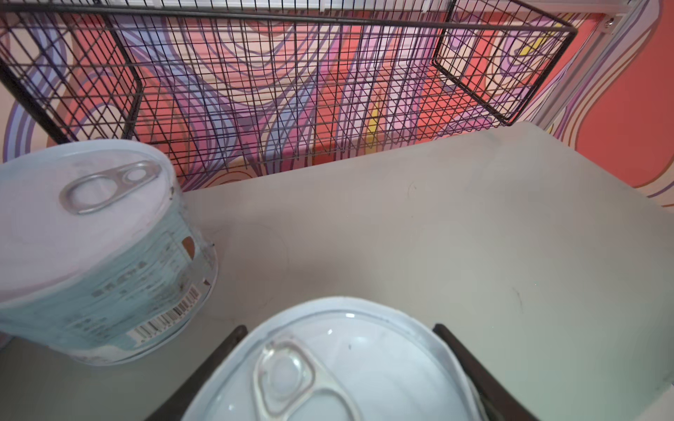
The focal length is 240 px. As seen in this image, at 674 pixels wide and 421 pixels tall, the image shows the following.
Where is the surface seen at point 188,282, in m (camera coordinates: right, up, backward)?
(-0.072, -0.034, -0.112)

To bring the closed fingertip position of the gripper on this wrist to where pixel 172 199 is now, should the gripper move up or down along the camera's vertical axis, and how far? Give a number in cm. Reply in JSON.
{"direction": "up", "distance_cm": 5.4}

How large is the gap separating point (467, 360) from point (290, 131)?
14.32 inches

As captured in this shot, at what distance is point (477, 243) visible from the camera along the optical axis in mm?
167

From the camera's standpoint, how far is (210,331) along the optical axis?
121 mm

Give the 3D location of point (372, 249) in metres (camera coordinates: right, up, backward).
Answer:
(0.023, -0.027, -0.158)

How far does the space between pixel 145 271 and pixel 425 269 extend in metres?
0.144

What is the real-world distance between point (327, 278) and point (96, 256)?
0.333ft

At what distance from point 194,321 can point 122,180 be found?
2.86 inches

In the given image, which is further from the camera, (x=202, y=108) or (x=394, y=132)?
(x=394, y=132)

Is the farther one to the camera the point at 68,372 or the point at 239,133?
the point at 239,133

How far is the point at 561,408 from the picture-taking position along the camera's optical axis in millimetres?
111

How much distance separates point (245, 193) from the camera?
0.181 meters

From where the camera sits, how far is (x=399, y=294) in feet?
0.459

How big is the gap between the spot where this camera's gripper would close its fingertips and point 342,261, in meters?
0.059

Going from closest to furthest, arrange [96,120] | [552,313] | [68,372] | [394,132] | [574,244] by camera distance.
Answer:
[68,372]
[552,313]
[574,244]
[96,120]
[394,132]

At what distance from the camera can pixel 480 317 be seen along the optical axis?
13.5 cm

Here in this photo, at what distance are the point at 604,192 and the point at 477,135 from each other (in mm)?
116

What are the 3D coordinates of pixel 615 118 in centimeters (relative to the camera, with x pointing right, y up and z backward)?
(56.0, 16.8, -47.5)

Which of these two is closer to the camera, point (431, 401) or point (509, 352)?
point (431, 401)

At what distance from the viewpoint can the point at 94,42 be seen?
0.224 metres

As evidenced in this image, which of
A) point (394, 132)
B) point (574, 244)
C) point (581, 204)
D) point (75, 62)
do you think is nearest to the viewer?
point (574, 244)

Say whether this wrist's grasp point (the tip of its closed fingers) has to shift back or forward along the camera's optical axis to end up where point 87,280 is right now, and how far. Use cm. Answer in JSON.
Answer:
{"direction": "back", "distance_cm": 2.0}

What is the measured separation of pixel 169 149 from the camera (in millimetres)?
327

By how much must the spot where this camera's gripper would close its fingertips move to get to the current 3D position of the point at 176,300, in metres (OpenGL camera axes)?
(-0.074, 0.011, -0.014)

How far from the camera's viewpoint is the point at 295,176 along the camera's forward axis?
19.7cm

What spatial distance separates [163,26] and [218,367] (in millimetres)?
316
